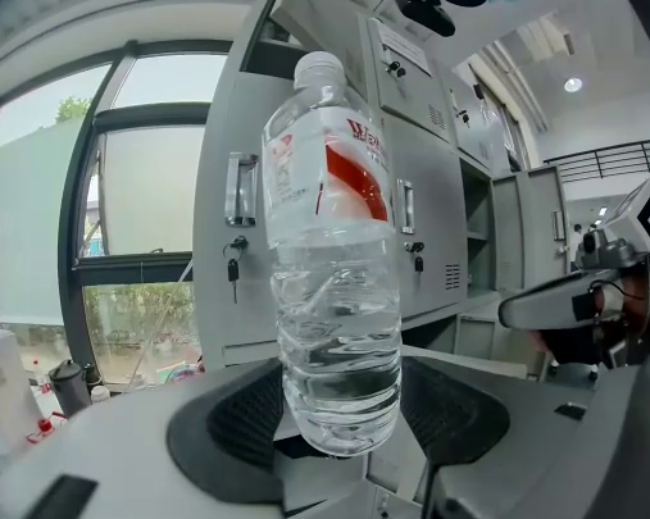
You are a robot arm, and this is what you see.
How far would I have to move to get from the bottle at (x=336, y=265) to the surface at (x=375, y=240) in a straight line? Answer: Approx. 1.6 cm
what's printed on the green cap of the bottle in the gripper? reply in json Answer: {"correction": "the cap on that bottle is white, not green"}
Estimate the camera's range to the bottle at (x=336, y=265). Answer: Approx. 6.3 cm
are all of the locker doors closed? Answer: no, at least one is hanging open.
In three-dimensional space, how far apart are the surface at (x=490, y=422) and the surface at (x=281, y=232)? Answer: Approx. 8.9 cm
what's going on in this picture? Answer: a gripper with black fingers is holding a clear plastic bottle in front of some grey metal lockers, with windows off to the left.
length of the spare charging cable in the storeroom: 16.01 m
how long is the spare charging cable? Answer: 16.01 m
